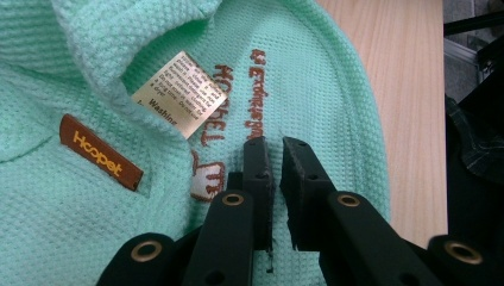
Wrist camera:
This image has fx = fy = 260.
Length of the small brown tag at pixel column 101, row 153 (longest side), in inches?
Around 1.3 in, longest side.

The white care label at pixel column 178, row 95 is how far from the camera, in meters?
The depth is 0.093 m.

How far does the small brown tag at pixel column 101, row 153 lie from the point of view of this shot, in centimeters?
Its depth is about 8.6 cm.

